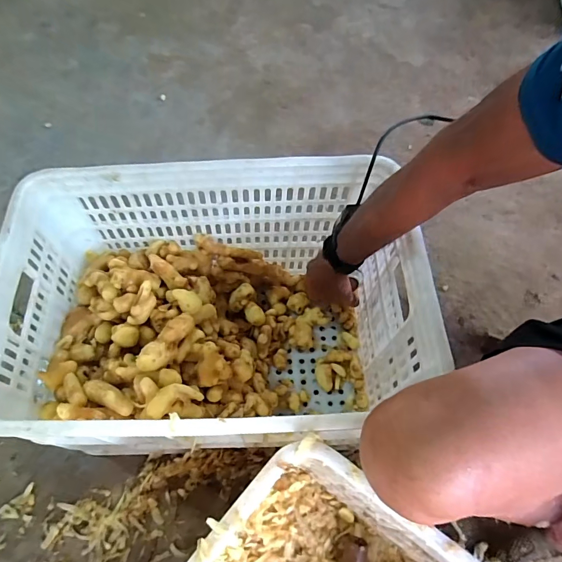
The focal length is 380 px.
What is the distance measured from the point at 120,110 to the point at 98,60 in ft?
0.770

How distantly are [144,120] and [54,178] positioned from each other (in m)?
0.574

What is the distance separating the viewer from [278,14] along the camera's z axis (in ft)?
4.023

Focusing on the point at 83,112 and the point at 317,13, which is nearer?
the point at 83,112

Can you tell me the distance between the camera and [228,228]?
64.4 centimetres

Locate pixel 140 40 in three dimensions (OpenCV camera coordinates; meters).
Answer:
(-0.426, -0.705, 1.173)

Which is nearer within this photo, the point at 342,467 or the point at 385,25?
the point at 342,467

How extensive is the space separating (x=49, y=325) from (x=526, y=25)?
148.6cm

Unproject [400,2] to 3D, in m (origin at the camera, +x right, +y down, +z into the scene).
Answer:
(0.350, -0.829, 1.281)

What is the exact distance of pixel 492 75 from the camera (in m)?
1.162

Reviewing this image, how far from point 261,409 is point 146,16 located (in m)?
1.324

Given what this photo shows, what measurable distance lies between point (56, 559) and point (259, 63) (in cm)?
121.7

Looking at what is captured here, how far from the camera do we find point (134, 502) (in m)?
0.547

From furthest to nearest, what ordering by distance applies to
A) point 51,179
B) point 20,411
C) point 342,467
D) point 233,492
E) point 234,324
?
1. point 234,324
2. point 233,492
3. point 51,179
4. point 20,411
5. point 342,467

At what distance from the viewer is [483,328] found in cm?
73.9

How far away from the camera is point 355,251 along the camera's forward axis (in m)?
0.503

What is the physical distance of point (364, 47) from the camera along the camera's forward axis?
3.809 ft

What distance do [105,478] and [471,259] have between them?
80.3 centimetres

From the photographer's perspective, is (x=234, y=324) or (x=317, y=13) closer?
(x=234, y=324)

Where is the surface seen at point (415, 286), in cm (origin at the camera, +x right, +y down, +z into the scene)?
(15.5, 0.9, 46.5)

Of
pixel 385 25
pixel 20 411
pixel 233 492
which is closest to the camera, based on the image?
pixel 20 411

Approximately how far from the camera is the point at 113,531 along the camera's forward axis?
1.739ft

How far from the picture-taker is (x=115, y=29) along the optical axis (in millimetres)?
1200
